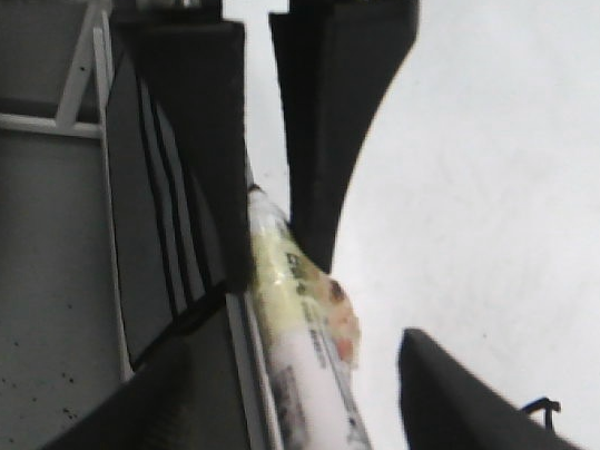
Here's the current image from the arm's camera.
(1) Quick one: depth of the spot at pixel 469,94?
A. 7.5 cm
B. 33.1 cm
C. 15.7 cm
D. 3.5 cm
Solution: B
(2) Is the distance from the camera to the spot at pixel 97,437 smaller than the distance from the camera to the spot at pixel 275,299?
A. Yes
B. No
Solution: A
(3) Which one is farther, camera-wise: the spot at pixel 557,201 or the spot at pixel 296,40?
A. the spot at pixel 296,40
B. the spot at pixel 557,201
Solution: B
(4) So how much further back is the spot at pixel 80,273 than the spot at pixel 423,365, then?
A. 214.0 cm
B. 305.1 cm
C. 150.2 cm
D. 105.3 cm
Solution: D
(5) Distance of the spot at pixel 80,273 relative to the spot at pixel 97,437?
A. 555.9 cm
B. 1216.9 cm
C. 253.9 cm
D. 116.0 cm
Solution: D
